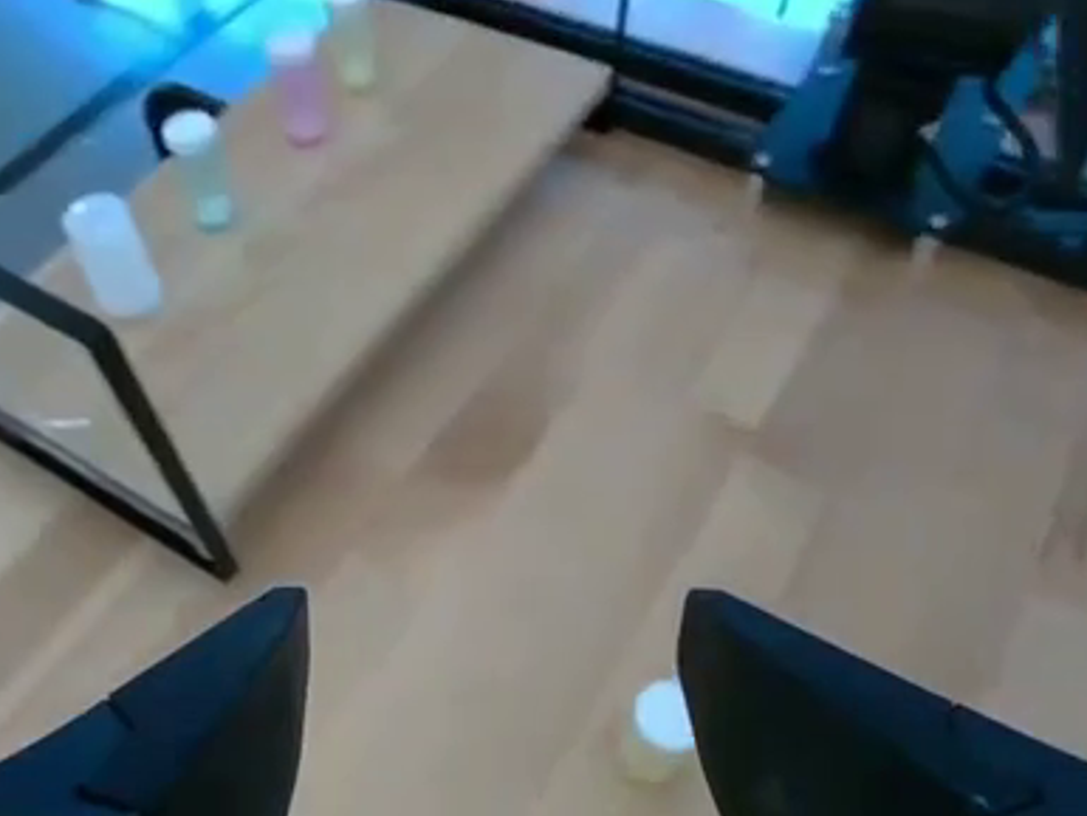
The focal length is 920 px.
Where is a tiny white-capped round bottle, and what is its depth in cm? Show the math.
Location: (190, 128)
Opposite edges: (182, 111), (221, 226)
Apparent size = √((221 − 182)² + (226 − 111)²) = 121 px
Physical size ≈ 6.5 cm
Depth = focal length × physical size / apparent size = 920 × 6.5 / 121 = 49.4 cm
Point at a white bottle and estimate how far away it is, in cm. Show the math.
Location: (108, 249)
Opposite edges: (86, 195), (137, 315)
Apparent size = √((137 − 86)² + (315 − 195)²) = 130 px
Physical size ≈ 6.4 cm
Depth = focal length × physical size / apparent size = 920 × 6.4 / 130 = 45.3 cm
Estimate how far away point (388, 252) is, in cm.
50.4
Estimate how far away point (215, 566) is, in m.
0.440
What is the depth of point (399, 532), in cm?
45.8
